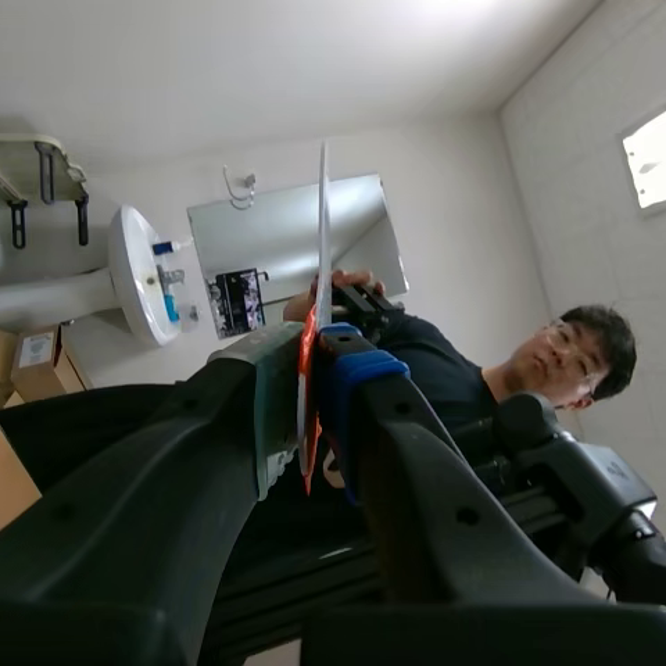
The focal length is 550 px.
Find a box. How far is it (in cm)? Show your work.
Pixel: (45, 371)
Endpoints: (12, 371), (73, 356)
Size in pixels = sqrt((73 - 12)**2 + (371 - 356)**2) = 63 px
Physical size ~ 23.8 cm
Depth = focal length * physical size / size in pixels = 550 * 23.8 / 63 = 207.8 cm
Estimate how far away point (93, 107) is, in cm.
171.9
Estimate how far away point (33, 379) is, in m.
1.920
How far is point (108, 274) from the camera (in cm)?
210.0
